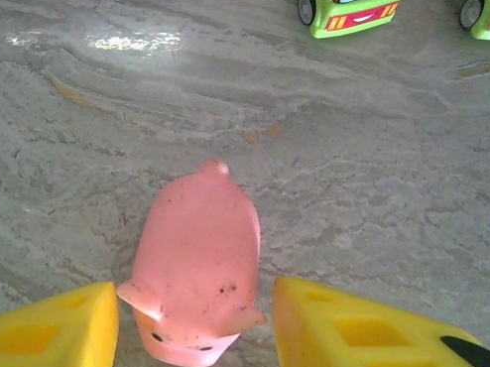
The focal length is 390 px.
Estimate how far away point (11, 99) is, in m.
0.124
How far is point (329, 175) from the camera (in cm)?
11.8
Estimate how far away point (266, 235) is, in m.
0.114
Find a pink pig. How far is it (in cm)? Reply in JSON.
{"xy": [188, 291], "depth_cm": 8.6}
